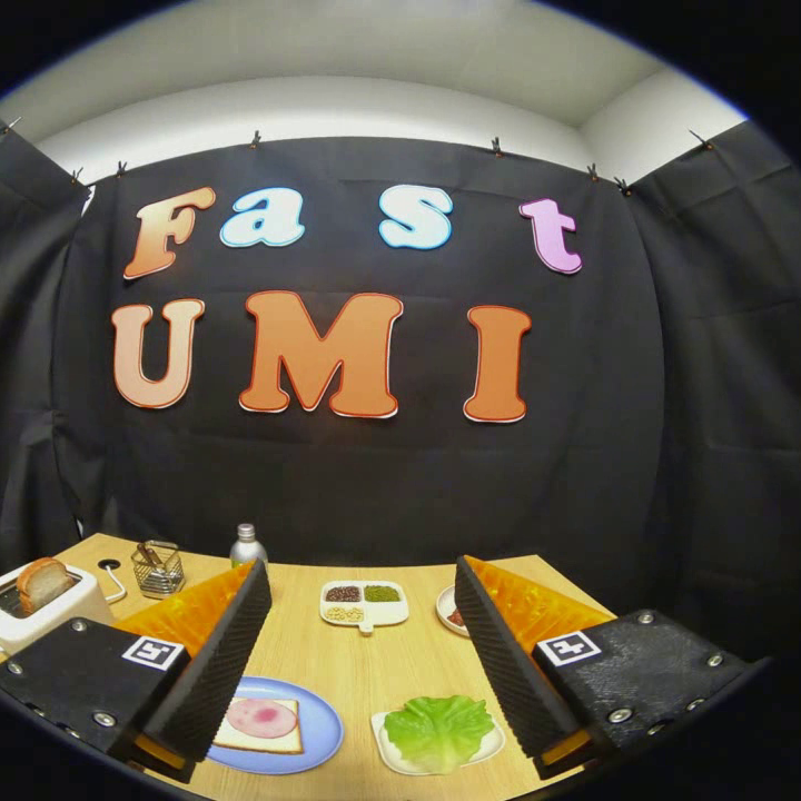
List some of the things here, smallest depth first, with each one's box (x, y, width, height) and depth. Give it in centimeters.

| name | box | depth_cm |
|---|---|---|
| silver bottle | [230, 523, 38, 44] | 52.8 |
| white divided tray | [319, 581, 90, 54] | 54.5 |
| orange letter | [239, 291, 164, 127] | 79.0 |
| orange letter | [464, 306, 67, 117] | 80.1 |
| orange letter | [123, 187, 93, 93] | 80.6 |
| orange letter | [111, 299, 94, 110] | 83.2 |

